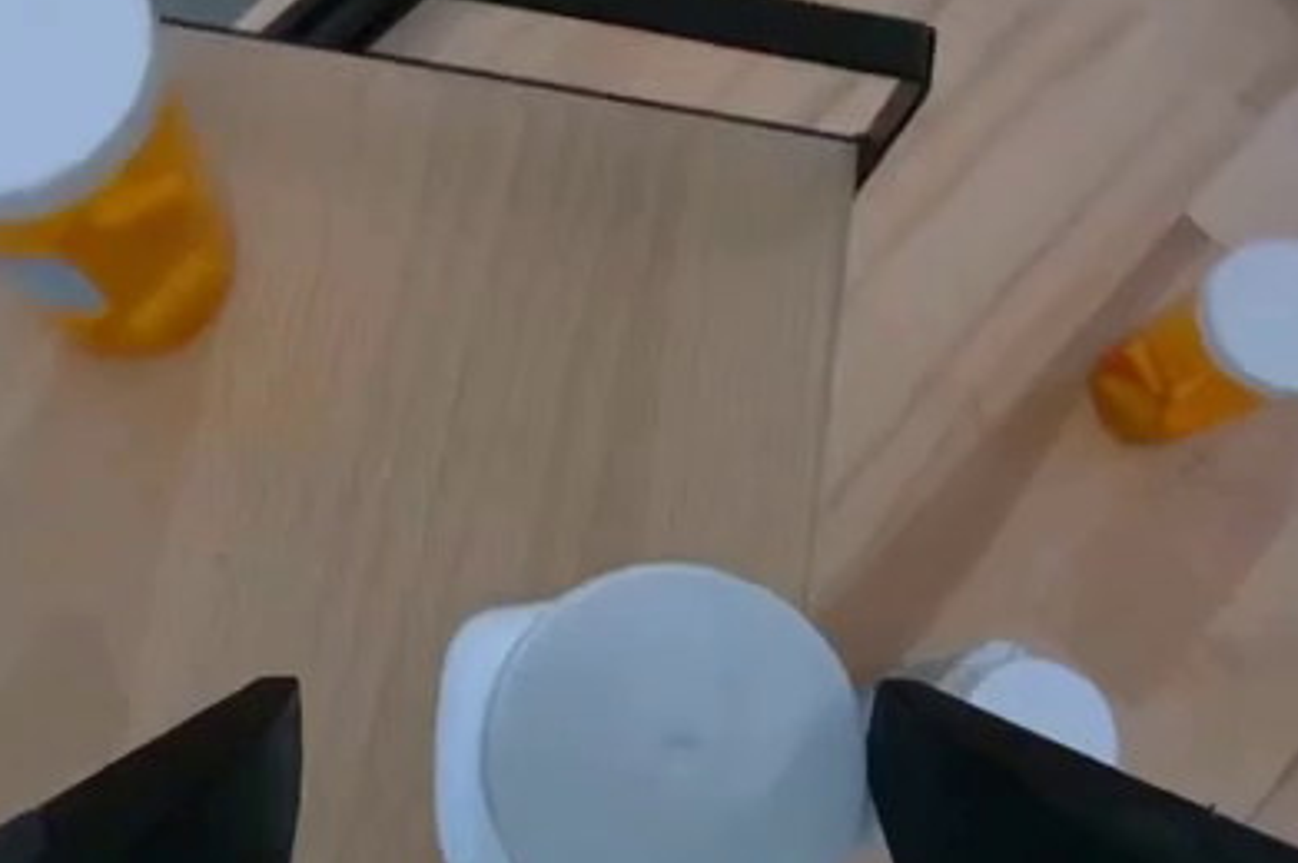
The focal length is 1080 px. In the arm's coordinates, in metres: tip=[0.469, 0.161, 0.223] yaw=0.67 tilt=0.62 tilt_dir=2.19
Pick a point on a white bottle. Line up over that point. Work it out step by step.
White bottle: pixel (662, 758)
Where the gripper would land: (607, 741)
Offset right in the image ≈ 0.006 m
Offset up in the image ≈ -0.002 m
Image right, in the arm's axes = (cos(yaw), sin(yaw)) = (cos(0.67), sin(0.67)) = (0.784, 0.621)
Image up, in the arm's axes = (-sin(yaw), cos(yaw)) = (-0.621, 0.784)
Move = offset right × image right + offset up × image up = 0.006 × (0.784, 0.621) + (-0.002) × (-0.621, 0.784) = (0.006, 0.002) m
New position = tip + move = (0.469, 0.161) + (0.006, 0.002) = (0.475, 0.163) m
Length of the move = √(0.006² + 0.002²) = 0.006 m
Lined up before the move (within 0.02 m)? 0.006 < 0.02, so yes
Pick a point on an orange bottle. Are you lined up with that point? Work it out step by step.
Orange bottle: pixel (31, 141)
Where the gripper would land: (607, 741)
Offset right in the image ≈ -0.070 m
Offset up in the image ≈ 0.077 m
Image right, in the arm's axes = (cos(yaw), sin(yaw)) = (cos(0.67), sin(0.67)) = (0.784, 0.621)
Image up, in the arm's axes = (-sin(yaw), cos(yaw)) = (-0.621, 0.784)
Move = offset right × image right + offset up × image up = -0.070 × (0.784, 0.621) + 0.077 × (-0.621, 0.784) = (-0.103, 0.017) m
New position = tip + move = (0.469, 0.161) + (-0.103, 0.017) = (0.366, 0.178) m
Length of the move = √((-0.103)² + 0.017²) = 0.104 m
Lined up (within 0.02 m)? 0.104 ≥ 0.02, so no
